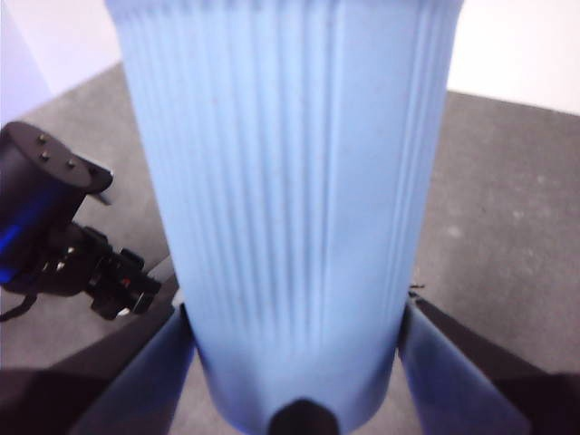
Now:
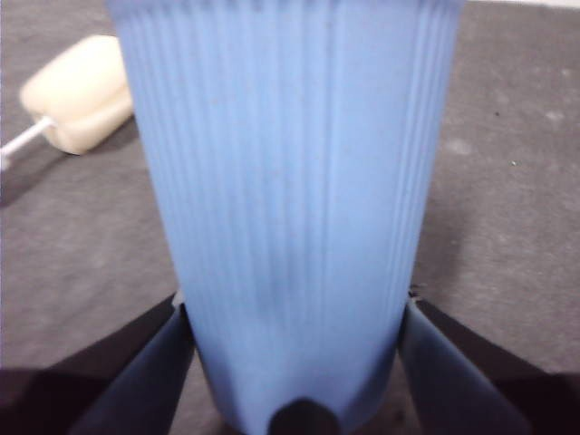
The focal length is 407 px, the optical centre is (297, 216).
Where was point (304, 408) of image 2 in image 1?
moved
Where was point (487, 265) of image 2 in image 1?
[449, 302]
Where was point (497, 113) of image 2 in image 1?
[483, 209]
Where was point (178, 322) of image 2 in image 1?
on the gripper
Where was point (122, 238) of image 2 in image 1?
hidden
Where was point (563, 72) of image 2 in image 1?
[538, 178]
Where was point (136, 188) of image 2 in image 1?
hidden
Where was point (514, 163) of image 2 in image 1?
[482, 246]
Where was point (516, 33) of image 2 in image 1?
[521, 137]
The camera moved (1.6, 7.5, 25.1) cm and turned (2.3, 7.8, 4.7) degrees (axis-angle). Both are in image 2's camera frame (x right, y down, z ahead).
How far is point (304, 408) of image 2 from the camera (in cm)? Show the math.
Same point in image 1: it moved, so can't triangulate
Estimated depth: about 9.8 cm
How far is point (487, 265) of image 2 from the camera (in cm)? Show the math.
Same point in image 1: (449, 302)
Lens distortion: small
Corrected for the turn = (449, 302) rotated by (-2.3, -7.8, -4.7) degrees = (396, 305)
Shift in x = 396 - 487 = -91 px
Pixels from centre = 396 - 297 = 99 px
Depth = (focal length * move right - pixels from centre * move ahead) / shift = (407 * 1.6 - 99 * 25.1) / (-91) = (651.2 - 2484.9) / (-91) = -1833.7 / (-91) = 20.2 cm
